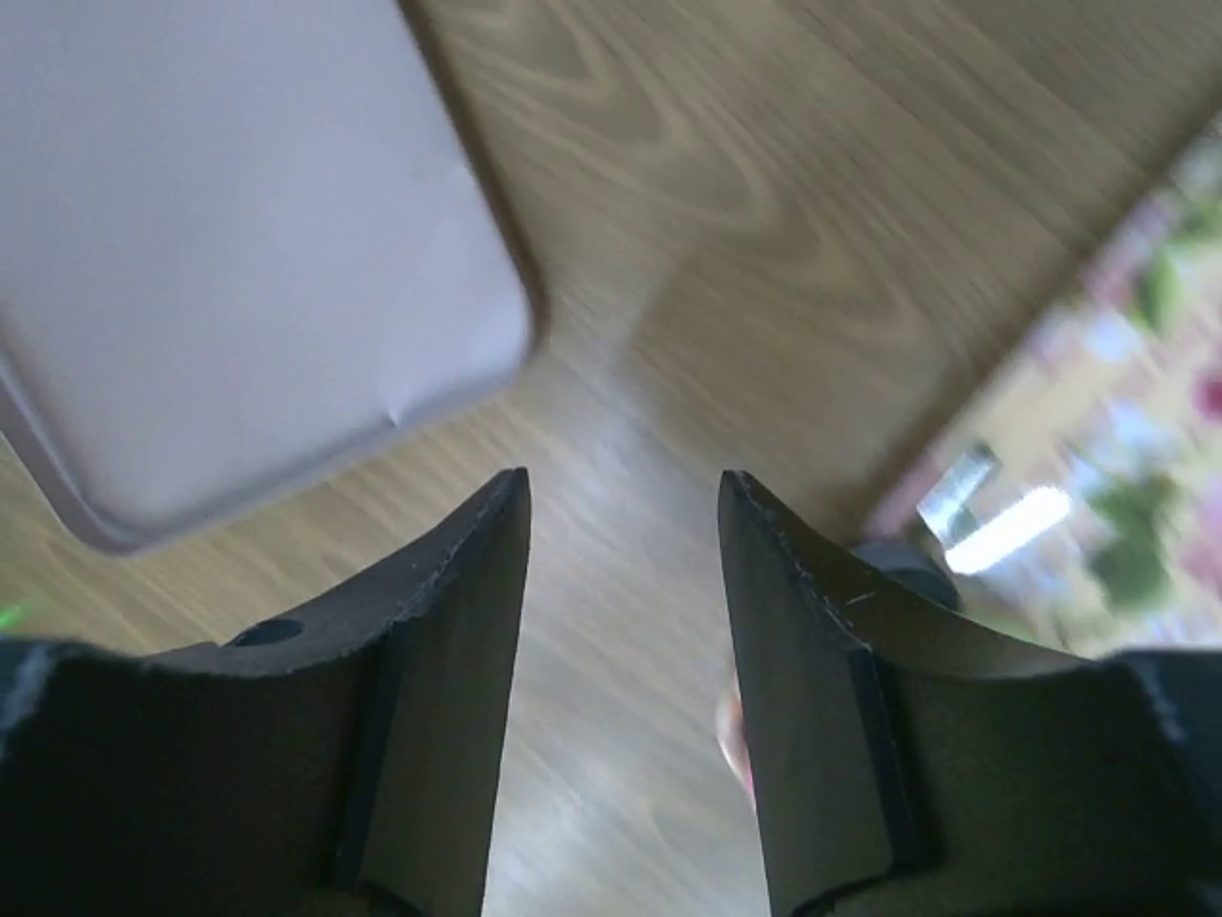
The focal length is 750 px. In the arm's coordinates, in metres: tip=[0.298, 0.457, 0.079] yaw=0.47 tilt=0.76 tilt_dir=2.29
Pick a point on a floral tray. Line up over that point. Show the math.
Floral tray: at (1066, 501)
Spot straight below the gripper: (663, 495)
Gap right in the image: about 0.099 m
Gap up in the image: about 0.003 m
Image right, in the arm's axes = (cos(yaw), sin(yaw)) = (cos(0.47), sin(0.47)) = (0.892, 0.453)
Image up, in the arm's axes = (-sin(yaw), cos(yaw)) = (-0.453, 0.892)
Move = gap right * image right + gap up * image up = 0.099 * (0.892, 0.453) + 0.003 * (-0.453, 0.892) = (0.087, 0.048) m
Target = tip + move = (0.298, 0.457) + (0.087, 0.048) = (0.385, 0.505) m
Length of the move = sqrt(0.087^2 + 0.048^2) = 0.099 m
Lined up before moving (within 0.02 m)? 0.099 >= 0.02, so no
